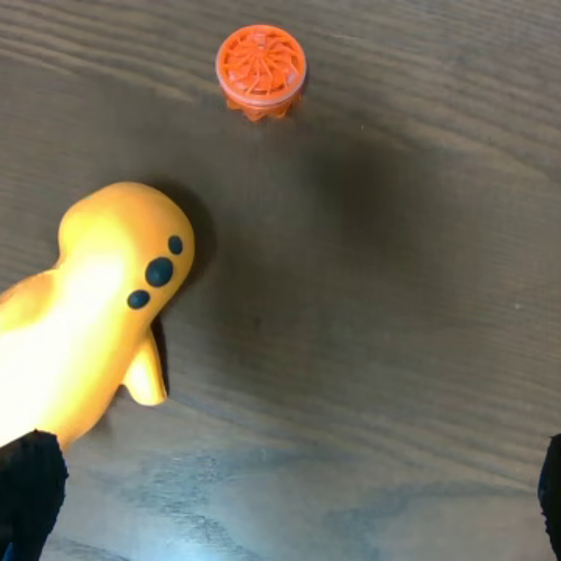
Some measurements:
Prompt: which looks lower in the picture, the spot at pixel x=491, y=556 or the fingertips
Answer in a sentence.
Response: In the picture, the spot at pixel x=491, y=556 appears lower than the fingertips.

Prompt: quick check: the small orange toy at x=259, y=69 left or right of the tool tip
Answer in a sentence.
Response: Pretty sure it's left.

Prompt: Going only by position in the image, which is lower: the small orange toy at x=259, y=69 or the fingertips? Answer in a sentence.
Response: In the image, the fingertips appear lower than the small orange toy at x=259, y=69.

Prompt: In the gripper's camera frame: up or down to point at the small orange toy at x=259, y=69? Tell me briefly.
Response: Up.

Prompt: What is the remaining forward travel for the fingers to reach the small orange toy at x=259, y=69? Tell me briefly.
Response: 9.4 inches or so.

